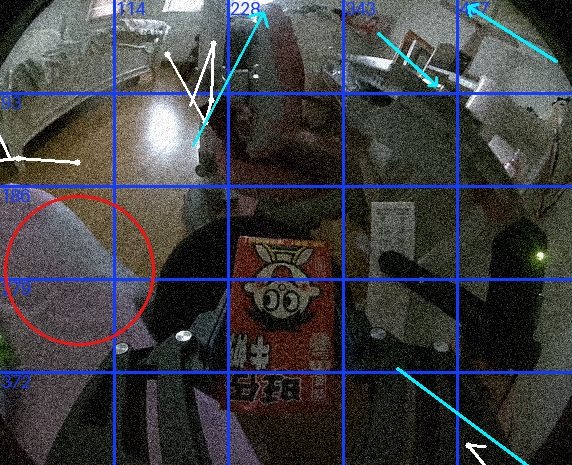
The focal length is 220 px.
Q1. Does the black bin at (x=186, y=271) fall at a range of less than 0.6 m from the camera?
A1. Yes

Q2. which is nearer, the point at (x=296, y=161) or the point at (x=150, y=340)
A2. The point at (x=150, y=340)

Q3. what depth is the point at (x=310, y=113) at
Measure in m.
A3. 0.78 m

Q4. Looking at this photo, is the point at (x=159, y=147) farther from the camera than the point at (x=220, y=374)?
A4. Yes

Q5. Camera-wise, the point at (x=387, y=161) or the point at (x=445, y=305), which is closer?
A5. The point at (x=445, y=305)

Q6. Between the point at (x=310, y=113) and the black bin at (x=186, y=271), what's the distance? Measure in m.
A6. 0.79 m

